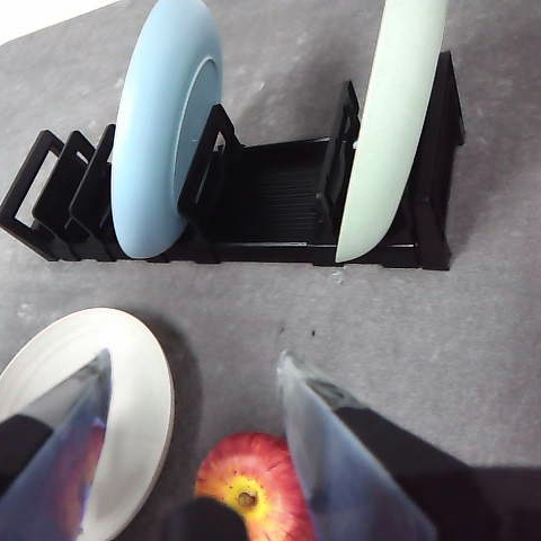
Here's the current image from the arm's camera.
Work out how much the end effector should move sideways and vertically to point at the blue plate near (162, 123). I need it in millimetres. Roughly is fine.
Answer:
20 left; 43 up
Measured only along the gripper's pointing direction, how far away from the fingertips is the pale green plate near (391, 123) (millimetres)? Roughly is fine.
Answer:
119
sideways move needed to align with the pale green plate near (391, 123) (millimetres)? Roughly is fine.
Answer:
86 right
am I lined up on the rack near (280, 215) to within 40 mm
Answer:
no
how far ahead along the gripper direction is the cream plate near (132, 395)
I need it in millimetres. Roughly is fine.
Answer:
226
In which direction and by how much should the end effector translate sideways to align with the cream plate near (132, 395) (millimetres)? Roughly is fine.
Answer:
51 left
